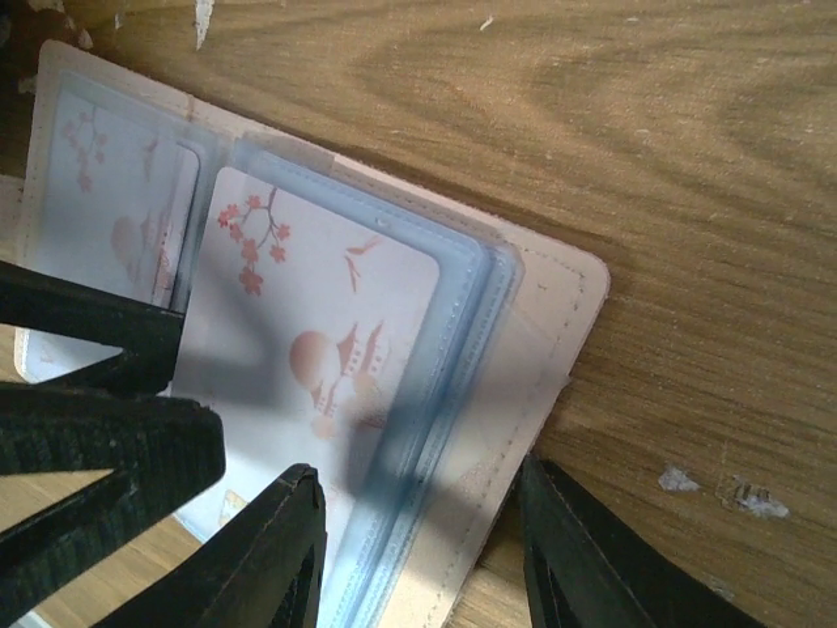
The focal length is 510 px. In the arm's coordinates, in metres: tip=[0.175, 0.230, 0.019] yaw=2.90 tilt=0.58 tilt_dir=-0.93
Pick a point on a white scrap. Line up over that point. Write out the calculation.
White scrap: pixel (672, 480)
Spot straight below the gripper: (430, 485)
Gap right in the image ≈ 0.042 m
Gap up in the image ≈ 0.006 m
Image right, in the arm's axes = (cos(yaw), sin(yaw)) = (cos(2.90), sin(2.90)) = (-0.971, 0.239)
Image up, in the arm's axes = (-sin(yaw), cos(yaw)) = (-0.239, -0.971)
Move = gap right × image right + gap up × image up = 0.042 × (-0.971, 0.239) + 0.006 × (-0.239, -0.971) = (-0.042, 0.004) m
Goal = tip + move = (0.175, 0.230) + (-0.042, 0.004) = (0.133, 0.234) m
Length of the move = √((-0.042)² + 0.004²) = 0.042 m
Lined up before the move (within 0.02 m)? 0.042 ≥ 0.02, so no
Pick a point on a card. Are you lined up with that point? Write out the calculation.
Card: pixel (309, 301)
Spot straight below the gripper: (430, 485)
Gap right in the image ≈ -0.024 m
Gap up in the image ≈ 0.035 m
Image right, in the arm's axes = (cos(yaw), sin(yaw)) = (cos(2.90), sin(2.90)) = (-0.971, 0.239)
Image up, in the arm's axes = (-sin(yaw), cos(yaw)) = (-0.239, -0.971)
Move = gap right × image right + gap up × image up = -0.024 × (-0.971, 0.239) + 0.035 × (-0.239, -0.971) = (0.015, -0.040) m
Goal = tip + move = (0.175, 0.230) + (0.015, -0.040) = (0.190, 0.190) m
Length of the move = √(0.015² + (-0.040)²) = 0.043 m
Lined up (within 0.02 m)? 0.043 ≥ 0.02, so no
